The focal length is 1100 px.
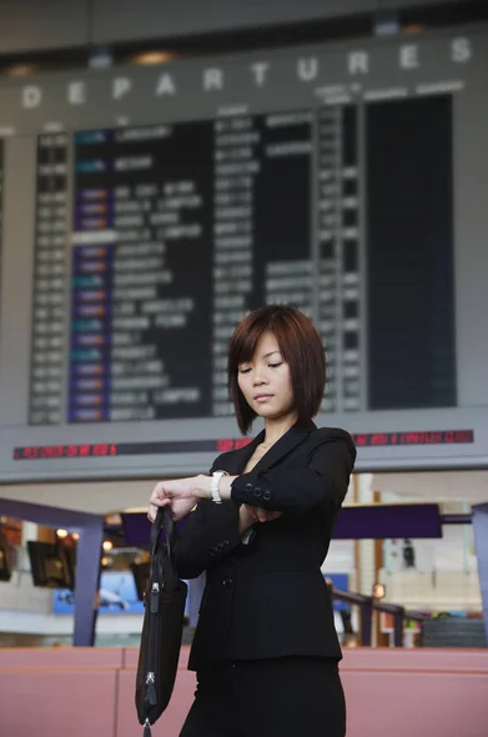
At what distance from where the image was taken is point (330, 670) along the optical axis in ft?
5.89

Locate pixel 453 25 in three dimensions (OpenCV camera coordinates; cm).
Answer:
(85, -138, 444)

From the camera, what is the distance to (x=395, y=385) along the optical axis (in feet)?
13.5

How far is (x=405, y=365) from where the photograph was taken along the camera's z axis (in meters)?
4.15

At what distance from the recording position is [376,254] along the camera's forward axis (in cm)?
426

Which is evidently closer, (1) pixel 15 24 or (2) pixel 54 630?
(1) pixel 15 24

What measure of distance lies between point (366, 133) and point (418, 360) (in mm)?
964

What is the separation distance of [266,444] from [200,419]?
89.7 inches

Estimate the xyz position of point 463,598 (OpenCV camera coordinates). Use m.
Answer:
(2.68, 2.81, 13.45)

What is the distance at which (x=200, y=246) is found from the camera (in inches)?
176

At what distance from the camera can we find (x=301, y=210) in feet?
14.3

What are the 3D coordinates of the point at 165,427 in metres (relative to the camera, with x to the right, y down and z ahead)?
(-0.31, 0.23, 4.31)

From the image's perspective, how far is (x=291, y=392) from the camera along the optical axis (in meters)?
1.93

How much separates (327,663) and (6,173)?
345 cm

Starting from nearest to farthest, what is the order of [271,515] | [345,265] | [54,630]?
[271,515], [345,265], [54,630]

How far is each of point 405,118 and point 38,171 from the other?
62.0 inches

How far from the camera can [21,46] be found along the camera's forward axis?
497 cm

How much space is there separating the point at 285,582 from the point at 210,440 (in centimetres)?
247

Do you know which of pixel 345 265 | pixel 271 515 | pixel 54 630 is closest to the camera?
pixel 271 515

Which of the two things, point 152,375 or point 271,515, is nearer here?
point 271,515

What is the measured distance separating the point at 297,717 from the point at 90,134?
3.48 metres

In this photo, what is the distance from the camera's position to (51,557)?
6.17 meters

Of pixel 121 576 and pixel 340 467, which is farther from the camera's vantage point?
pixel 121 576
